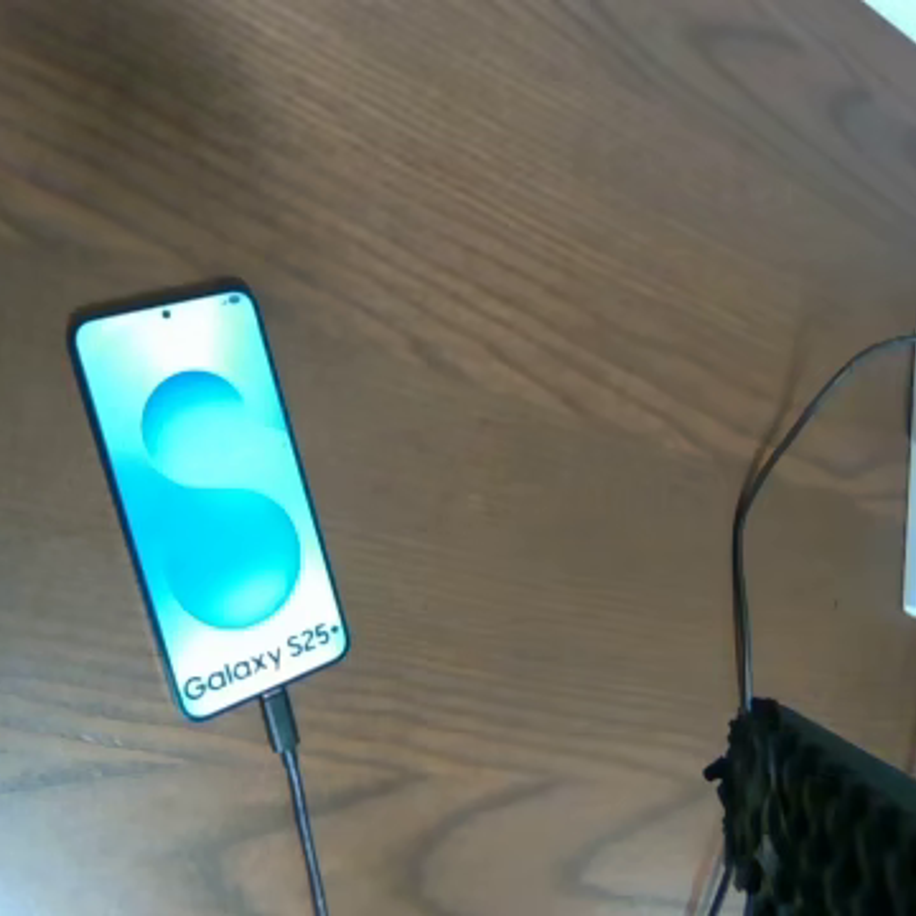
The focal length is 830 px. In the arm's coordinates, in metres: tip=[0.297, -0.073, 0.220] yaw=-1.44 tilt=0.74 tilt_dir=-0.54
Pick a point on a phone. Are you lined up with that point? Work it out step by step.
Phone: pixel (209, 499)
Going straight down, the gripper lands at: (32, 606)
Error right in the image ~ 0.060 m
Error up in the image ~ 0.040 m
Image right, in the arm's axes = (cos(yaw), sin(yaw)) = (cos(-1.44), sin(-1.44)) = (0.130, -0.991)
Image up, in the arm's axes = (-sin(yaw), cos(yaw)) = (0.991, 0.130)
Move = error right * image right + error up * image up = 0.060 * (0.130, -0.991) + 0.040 * (0.991, 0.130) = (0.047, -0.054) m
New position = tip + move = (0.297, -0.073) + (0.047, -0.054) = (0.344, -0.127) m
Length of the move = sqrt(0.047**2 + (-0.054)**2) = 0.072 m
Lined up (within 0.02 m)? 0.072 >= 0.02, so no
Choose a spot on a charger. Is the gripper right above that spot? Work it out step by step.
Charger: pixel (278, 723)
Going straight down, the gripper lands at: (32, 606)
Error right in the image ~ 0.093 m
Error up in the image ~ -0.049 m
Image right, in the arm's axes = (cos(yaw), sin(yaw)) = (cos(-1.44), sin(-1.44)) = (0.130, -0.991)
Image up, in the arm's axes = (-sin(yaw), cos(yaw)) = (0.991, 0.130)
Move = error right * image right + error up * image up = 0.093 * (0.130, -0.991) + (-0.049) * (0.991, 0.130) = (-0.036, -0.099) m
New position = tip + move = (0.297, -0.073) + (-0.036, -0.099) = (0.261, -0.172) m
Length of the move = sqrt((-0.036)**2 + (-0.099)**2) = 0.105 m
Lined up (within 0.02 m)? 0.105 >= 0.02, so no
